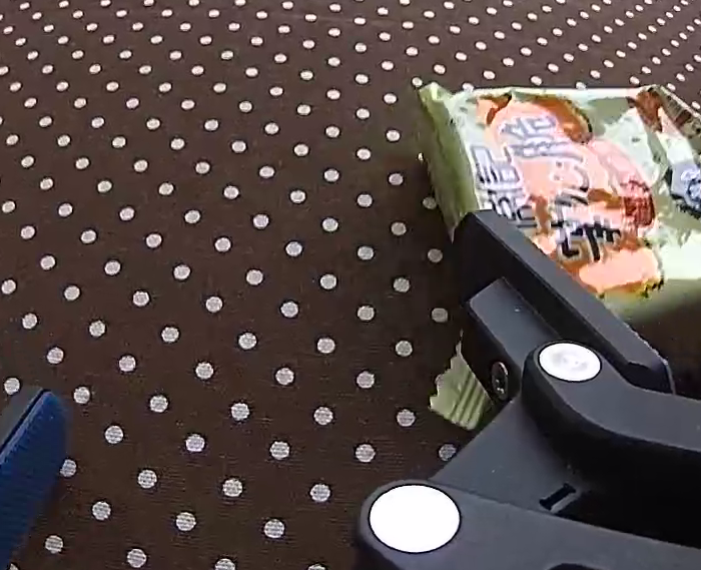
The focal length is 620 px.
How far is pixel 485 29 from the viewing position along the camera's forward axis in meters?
0.203

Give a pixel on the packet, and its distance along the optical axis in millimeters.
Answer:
(600, 193), 125 millimeters

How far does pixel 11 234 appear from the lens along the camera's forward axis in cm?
14.3

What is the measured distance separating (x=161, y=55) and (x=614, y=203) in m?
0.143

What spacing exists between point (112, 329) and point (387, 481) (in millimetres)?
69

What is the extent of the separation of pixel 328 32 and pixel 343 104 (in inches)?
1.45

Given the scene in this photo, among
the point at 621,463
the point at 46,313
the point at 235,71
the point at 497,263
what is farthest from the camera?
the point at 235,71

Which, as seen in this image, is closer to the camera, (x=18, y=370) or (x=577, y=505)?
(x=577, y=505)

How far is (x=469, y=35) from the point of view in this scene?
200mm

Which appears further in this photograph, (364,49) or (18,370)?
(364,49)

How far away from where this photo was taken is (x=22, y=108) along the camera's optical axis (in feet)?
0.546

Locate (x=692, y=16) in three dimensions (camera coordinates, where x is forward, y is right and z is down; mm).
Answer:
(231, 159, -116)

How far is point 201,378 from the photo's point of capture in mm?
129

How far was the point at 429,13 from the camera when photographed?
20.6 cm

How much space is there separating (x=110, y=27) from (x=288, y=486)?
16.3 centimetres

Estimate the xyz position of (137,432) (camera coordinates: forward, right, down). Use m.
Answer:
(0.122, -0.044, 0.032)

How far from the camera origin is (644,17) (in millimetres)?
224

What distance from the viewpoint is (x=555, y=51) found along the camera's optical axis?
0.201 m
